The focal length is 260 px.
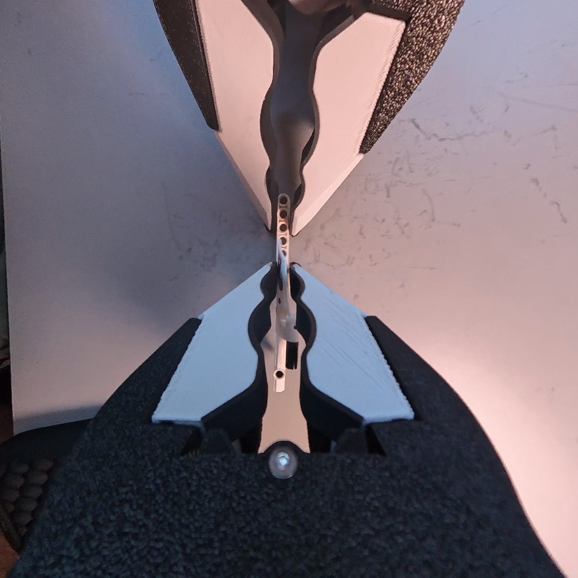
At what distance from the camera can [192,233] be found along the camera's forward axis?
0.177 m

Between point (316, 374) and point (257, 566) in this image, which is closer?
point (257, 566)

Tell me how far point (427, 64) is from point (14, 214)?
259mm

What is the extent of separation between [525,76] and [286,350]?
0.639 ft

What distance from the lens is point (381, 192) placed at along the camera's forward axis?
161 mm

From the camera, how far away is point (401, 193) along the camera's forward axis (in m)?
0.160

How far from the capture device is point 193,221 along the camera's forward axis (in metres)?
0.175

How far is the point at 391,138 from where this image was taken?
156 mm

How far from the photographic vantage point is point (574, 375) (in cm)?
16.9

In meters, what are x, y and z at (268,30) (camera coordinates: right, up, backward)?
(-0.007, 0.083, -0.086)

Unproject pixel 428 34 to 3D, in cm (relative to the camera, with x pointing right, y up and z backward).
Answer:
(4.2, 7.8, -8.2)

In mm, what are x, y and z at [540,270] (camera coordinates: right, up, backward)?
(151, 11, -160)

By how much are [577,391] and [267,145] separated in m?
0.239

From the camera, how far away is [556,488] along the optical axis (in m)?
0.183

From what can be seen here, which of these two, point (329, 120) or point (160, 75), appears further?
point (160, 75)

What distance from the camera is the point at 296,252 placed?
17.3 centimetres

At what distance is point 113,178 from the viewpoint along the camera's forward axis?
0.573 ft

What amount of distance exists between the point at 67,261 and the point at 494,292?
0.288m

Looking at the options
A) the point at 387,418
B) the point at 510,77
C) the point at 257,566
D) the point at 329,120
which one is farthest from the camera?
the point at 510,77

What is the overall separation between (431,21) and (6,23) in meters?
0.247

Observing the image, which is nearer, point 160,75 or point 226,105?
point 226,105

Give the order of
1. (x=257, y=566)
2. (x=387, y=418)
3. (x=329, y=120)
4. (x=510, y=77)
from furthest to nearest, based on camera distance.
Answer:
(x=510, y=77)
(x=329, y=120)
(x=387, y=418)
(x=257, y=566)

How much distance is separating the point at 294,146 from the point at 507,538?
17.7 cm
